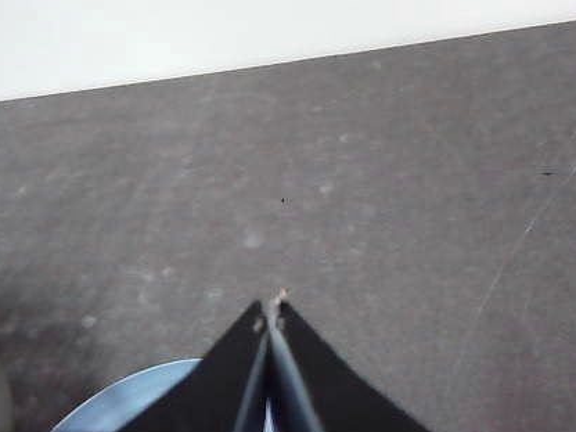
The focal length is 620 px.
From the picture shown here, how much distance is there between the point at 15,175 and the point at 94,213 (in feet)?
0.48

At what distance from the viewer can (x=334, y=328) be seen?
0.44m

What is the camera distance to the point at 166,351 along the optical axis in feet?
1.48

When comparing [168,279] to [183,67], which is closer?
[168,279]

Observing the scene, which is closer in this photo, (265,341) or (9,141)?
(265,341)

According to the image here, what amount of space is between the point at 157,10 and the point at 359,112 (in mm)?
294

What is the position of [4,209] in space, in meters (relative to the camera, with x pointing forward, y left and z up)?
(0.629, 0.288, 0.006)

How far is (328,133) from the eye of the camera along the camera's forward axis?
24.91 inches

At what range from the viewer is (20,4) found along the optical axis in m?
0.76

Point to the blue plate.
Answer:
(128,410)

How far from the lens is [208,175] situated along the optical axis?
616 millimetres

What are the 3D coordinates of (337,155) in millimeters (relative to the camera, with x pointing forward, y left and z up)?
(602, -47, 58)

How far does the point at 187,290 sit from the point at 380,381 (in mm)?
173

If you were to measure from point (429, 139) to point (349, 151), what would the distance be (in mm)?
76

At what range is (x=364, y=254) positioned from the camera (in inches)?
19.34

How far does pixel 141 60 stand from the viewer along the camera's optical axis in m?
0.80

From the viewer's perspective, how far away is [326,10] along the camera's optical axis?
2.437ft

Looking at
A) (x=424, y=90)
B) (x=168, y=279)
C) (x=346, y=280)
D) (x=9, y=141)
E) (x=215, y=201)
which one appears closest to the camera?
(x=346, y=280)
